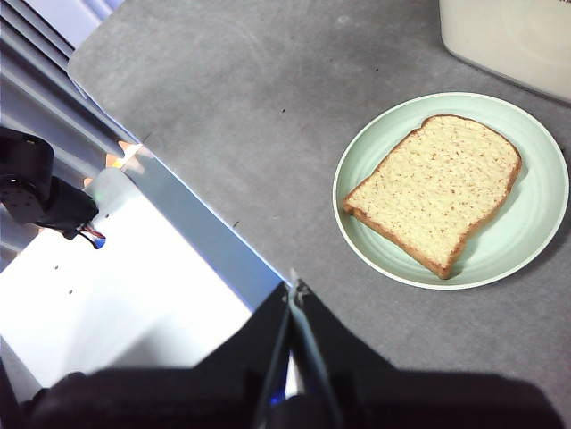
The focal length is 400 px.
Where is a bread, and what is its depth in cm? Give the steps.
Location: (442, 182)
Opposite edges: (393, 242), (480, 123)
Size in pixels = sqrt((480 - 393)^2 + (242 - 123)^2) = 147 px
True size ≈ 14.1 cm
Distance from the camera = focal length * true size / size in pixels = 400 * 14.1 / 147 = 38.4 cm
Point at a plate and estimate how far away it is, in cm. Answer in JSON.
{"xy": [528, 219], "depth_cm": 34.6}
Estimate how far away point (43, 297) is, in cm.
50.8
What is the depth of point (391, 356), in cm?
34.4
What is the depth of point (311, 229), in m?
0.417
